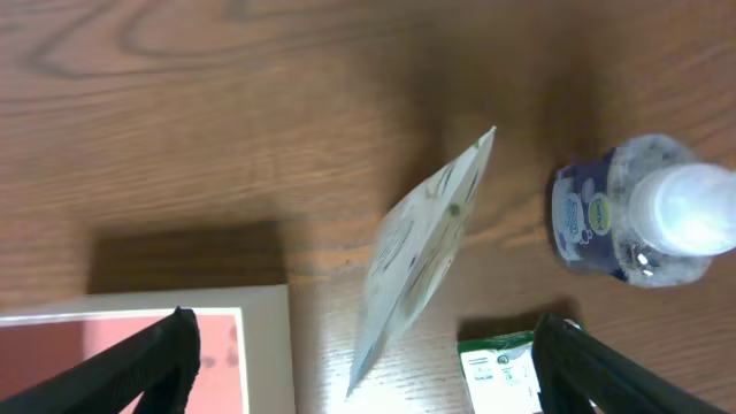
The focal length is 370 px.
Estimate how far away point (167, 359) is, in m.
0.08
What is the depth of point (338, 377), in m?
0.30
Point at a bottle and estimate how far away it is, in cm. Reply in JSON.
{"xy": [642, 202], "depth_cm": 17.3}
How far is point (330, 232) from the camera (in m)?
0.30
